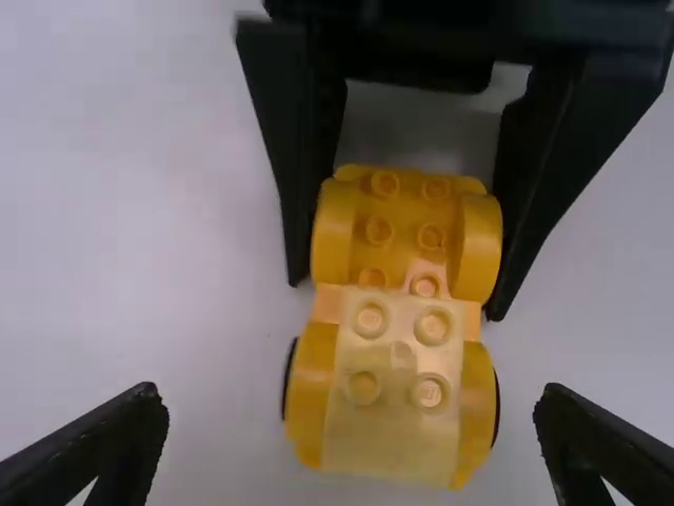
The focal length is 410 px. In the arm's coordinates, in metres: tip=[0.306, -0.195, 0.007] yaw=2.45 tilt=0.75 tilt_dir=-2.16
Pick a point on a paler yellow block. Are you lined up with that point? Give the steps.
Paler yellow block: at (392, 392)
Spot straight below the gripper: (351, 403)
Error right in the picture ≈ 0.011 m
Error up in the picture ≈ 0.003 m
Picture right, in the arm's axes = (cos(yaw), sin(yaw)) = (cos(2.45), sin(2.45)) = (-0.770, 0.638)
Picture up, in the arm's axes = (-sin(yaw), cos(yaw)) = (-0.638, -0.770)
Move = error right × picture right + error up × picture up = 0.011 × (-0.770, 0.638) + 0.003 × (-0.638, -0.770) = (-0.010, 0.005) m
Target = tip + move = (0.306, -0.195) + (-0.010, 0.005) = (0.296, -0.190) m
Length of the move = √((-0.010)² + 0.005²) = 0.011 m
Lined up (within 0.02 m)? 0.011 < 0.02, so yes
